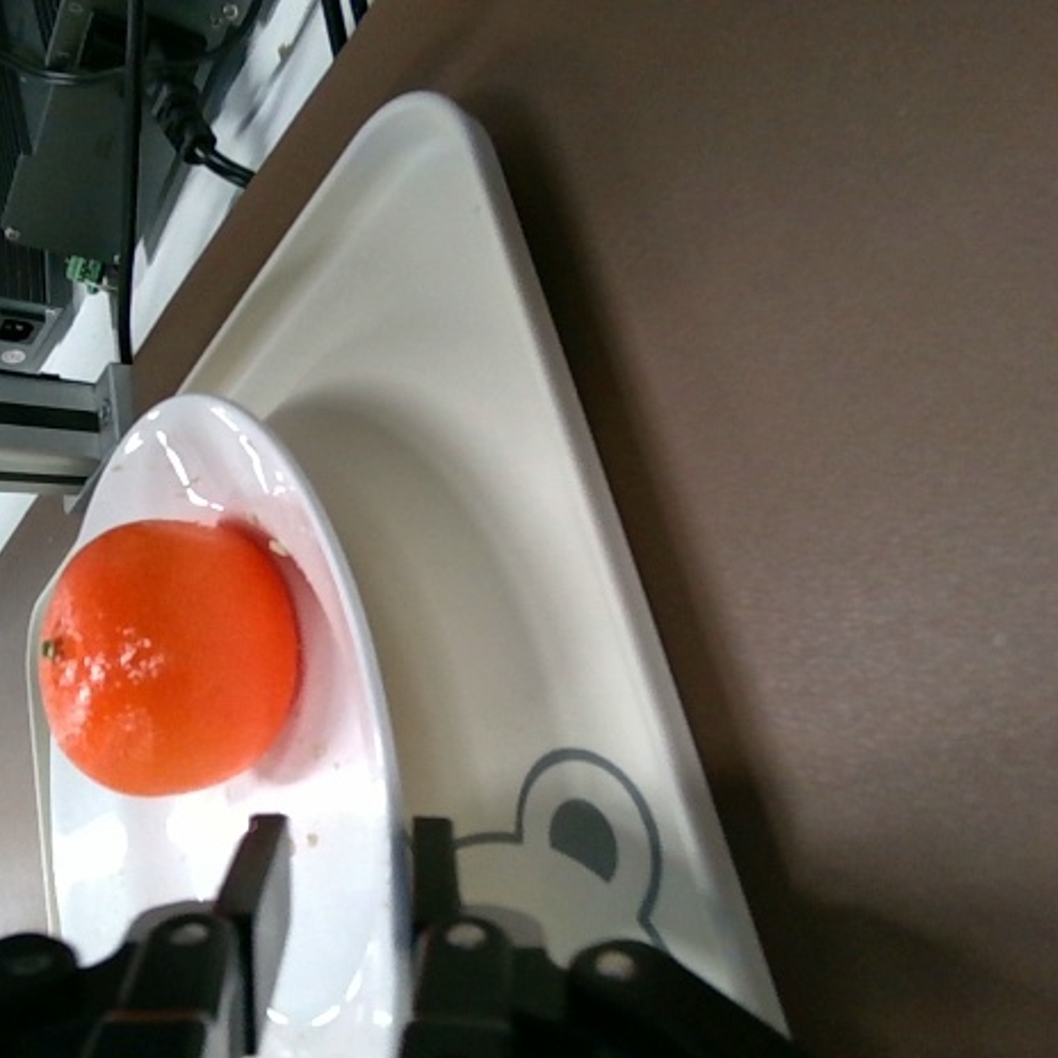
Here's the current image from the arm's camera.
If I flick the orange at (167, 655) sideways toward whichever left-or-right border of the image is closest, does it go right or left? Left.
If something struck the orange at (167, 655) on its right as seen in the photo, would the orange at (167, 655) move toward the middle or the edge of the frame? The edge.
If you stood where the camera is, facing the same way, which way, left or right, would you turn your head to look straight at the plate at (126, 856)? Left.
